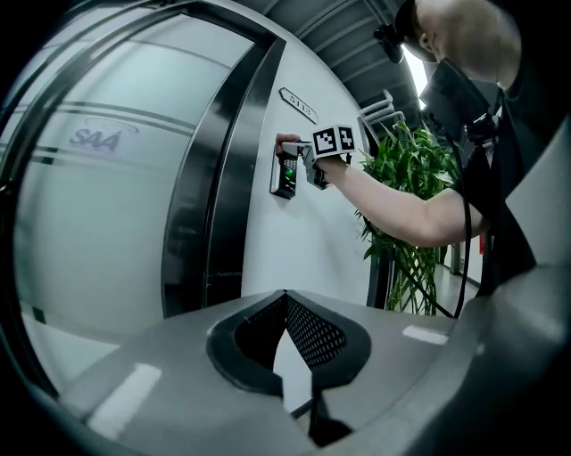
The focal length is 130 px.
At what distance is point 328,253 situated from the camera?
1.909ft

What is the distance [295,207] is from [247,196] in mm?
199

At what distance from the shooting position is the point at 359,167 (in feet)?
2.976

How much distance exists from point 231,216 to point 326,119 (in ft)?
2.854

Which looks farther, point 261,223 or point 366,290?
point 366,290

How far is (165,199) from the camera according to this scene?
26.7 centimetres

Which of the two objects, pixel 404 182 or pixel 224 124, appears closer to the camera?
pixel 224 124

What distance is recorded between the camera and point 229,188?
294 millimetres

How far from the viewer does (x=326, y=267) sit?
0.564 metres

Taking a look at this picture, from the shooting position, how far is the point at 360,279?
2.731 feet

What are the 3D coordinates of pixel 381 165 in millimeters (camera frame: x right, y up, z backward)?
(480, 310, -557)

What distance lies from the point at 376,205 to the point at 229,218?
1.095 feet

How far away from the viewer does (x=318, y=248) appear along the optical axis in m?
0.535

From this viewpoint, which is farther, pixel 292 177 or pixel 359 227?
pixel 359 227

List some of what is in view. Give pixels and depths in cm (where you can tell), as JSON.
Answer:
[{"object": "access keypad", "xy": [288, 175], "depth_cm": 41.4}, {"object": "plant", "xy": [412, 183]}]

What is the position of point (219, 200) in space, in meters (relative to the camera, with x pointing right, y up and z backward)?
(-0.147, 0.058, -0.277)

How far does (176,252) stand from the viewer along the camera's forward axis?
0.838 feet

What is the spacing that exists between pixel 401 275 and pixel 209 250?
0.871m
